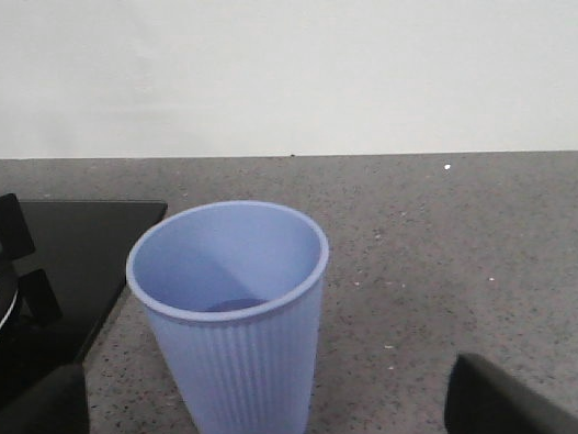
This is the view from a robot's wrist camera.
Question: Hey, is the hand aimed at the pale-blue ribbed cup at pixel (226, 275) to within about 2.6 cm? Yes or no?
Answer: no

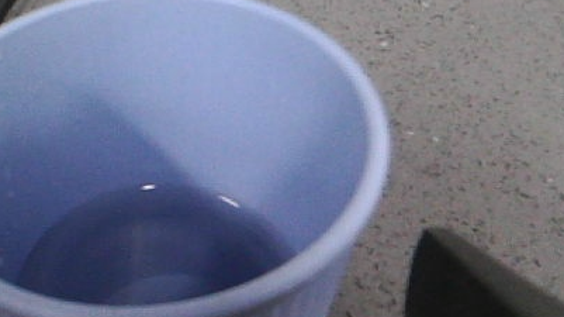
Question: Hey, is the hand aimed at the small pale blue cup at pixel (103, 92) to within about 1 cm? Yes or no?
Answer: no

